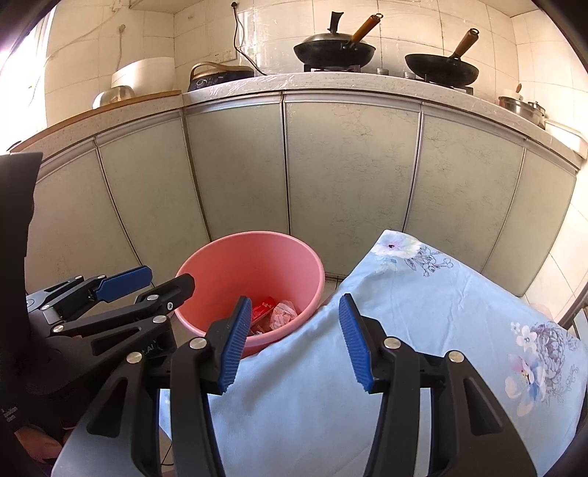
which nearer the spot at x=208, y=165 or the spot at x=420, y=330: The spot at x=420, y=330.
spatial distance the spot at x=128, y=216 to the spot at x=420, y=330: 73cm.
nearest to cam (the spot at x=272, y=178|the spot at x=128, y=216): The spot at x=128, y=216.
direct distance the spot at x=446, y=84–the spot at x=465, y=116: 27cm.
the spot at x=272, y=178–the spot at x=208, y=165 distance: 25cm.
shallower of the spot at x=145, y=345 and the spot at x=446, y=84: The spot at x=145, y=345.
the spot at x=465, y=116 camera distance: 42cm.
